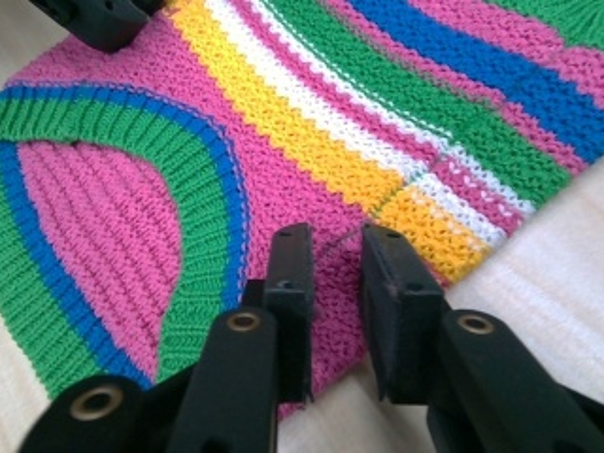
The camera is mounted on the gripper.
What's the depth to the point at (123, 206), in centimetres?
11.9 centimetres
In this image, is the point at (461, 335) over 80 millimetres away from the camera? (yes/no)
no
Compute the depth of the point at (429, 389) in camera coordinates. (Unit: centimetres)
7.3 centimetres
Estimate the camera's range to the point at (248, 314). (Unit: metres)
0.069 metres
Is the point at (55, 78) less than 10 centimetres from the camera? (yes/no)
no
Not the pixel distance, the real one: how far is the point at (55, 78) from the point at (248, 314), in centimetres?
13.9 centimetres
